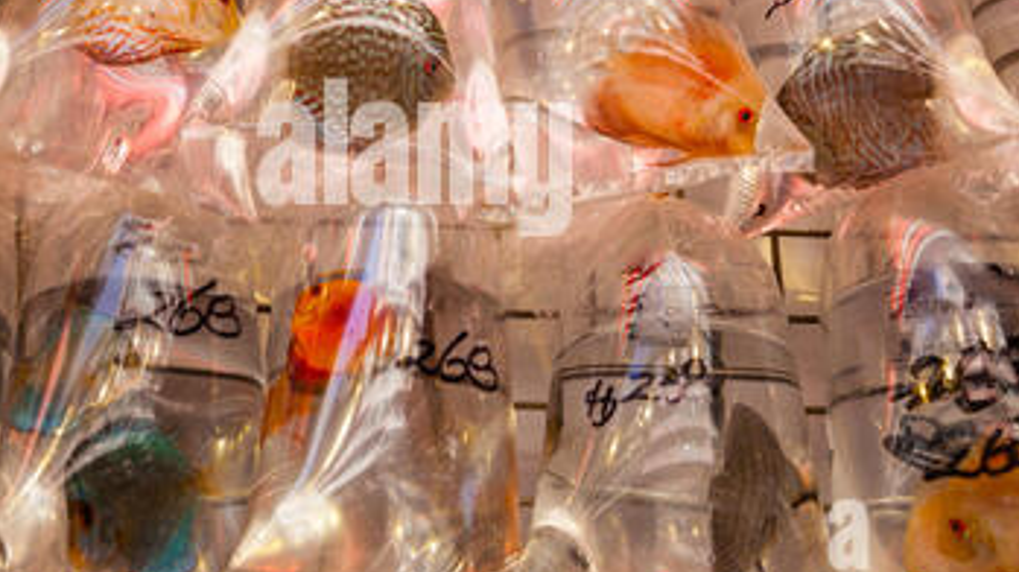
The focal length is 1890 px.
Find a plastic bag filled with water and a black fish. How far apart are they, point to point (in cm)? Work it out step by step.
Plastic bag filled with water: pixel (129, 401), depth: about 105.7 cm
Black fish: pixel (865, 106), depth: about 109.9 cm
Gap in the image plane: about 45.2 cm
Depth gap = 109.9 - 105.7 = 4.2 cm
Straight-line distance = sqrt(gap in the image plane^2 + depth gap^2) = sqrt(45.2^2 + 4.2^2) = 45.4 cm
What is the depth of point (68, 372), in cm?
107.0
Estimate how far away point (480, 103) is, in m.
1.08
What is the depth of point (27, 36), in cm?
110.9
